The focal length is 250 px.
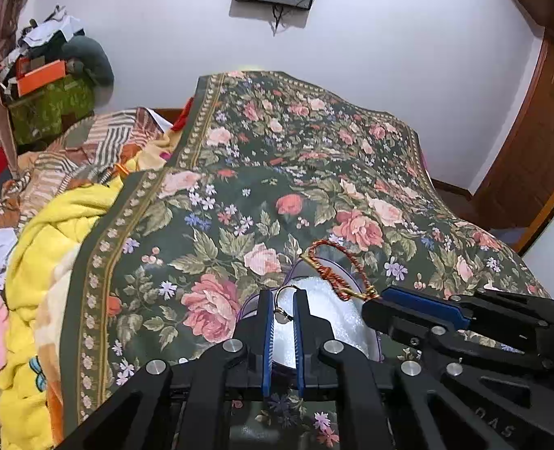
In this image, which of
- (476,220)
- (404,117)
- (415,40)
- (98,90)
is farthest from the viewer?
(476,220)

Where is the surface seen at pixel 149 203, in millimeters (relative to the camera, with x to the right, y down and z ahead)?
(-138, -24, 246)

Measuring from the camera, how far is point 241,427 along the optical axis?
0.113m

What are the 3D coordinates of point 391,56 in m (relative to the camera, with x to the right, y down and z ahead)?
(0.682, -1.037, 1.150)

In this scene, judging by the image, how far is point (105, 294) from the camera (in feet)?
0.556

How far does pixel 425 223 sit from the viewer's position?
303mm

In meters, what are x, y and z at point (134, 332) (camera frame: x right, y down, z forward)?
(-0.108, 0.079, 0.154)

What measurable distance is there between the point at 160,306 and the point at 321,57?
148.6 centimetres

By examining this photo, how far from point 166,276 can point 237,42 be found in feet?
4.597

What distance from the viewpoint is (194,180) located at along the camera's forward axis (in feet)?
0.882

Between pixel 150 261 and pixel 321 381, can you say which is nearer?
pixel 321 381

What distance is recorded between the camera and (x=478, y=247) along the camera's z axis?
0.941ft

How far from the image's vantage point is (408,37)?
1040 mm

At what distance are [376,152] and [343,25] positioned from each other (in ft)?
3.290

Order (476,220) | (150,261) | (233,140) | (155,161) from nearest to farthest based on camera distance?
(150,261) → (155,161) → (233,140) → (476,220)

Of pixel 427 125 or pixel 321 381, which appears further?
pixel 427 125

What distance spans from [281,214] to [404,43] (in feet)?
5.170

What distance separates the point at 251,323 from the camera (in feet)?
0.305

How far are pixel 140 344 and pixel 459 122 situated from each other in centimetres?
215.4

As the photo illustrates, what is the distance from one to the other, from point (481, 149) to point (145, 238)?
2.448 metres

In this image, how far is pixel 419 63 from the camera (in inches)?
45.50

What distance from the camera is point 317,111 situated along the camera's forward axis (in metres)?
0.676

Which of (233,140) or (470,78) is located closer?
(233,140)
